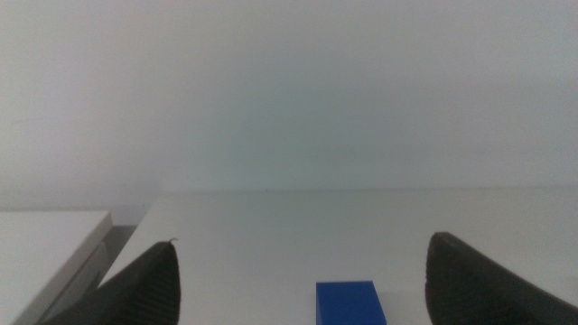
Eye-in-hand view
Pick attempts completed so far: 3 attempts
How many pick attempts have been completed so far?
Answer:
3 attempts
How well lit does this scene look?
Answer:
It looks rather dim, with muted grey tones across the wall and tabletop.
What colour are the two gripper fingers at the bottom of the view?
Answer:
Black or dark grey
In the approach direction, what's the distance between the fingertips and the blue cube near (350, 303)?
Answer:
17.4 cm.
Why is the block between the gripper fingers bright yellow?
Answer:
The block between the fingers is actually blue, not yellow.
Where do I need to move, side to side and up and down, to be pointing at the blue cube near (350, 303)?
Answer:
Right 4.7 cm, then down 15.8 cm.
